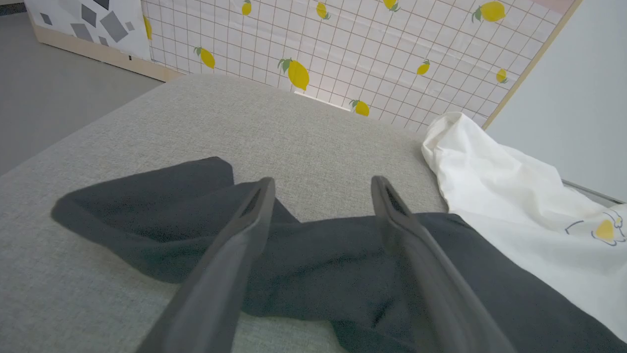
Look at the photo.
Does pixel (114, 306) appear deeper in the image than pixel (82, 176)?
Nope.
How far from the camera would you say pixel (499, 245) is? [m] Digits only.
0.225
How much is the distance from pixel (114, 306) to pixel (239, 140)? [m] Digits only.
0.174
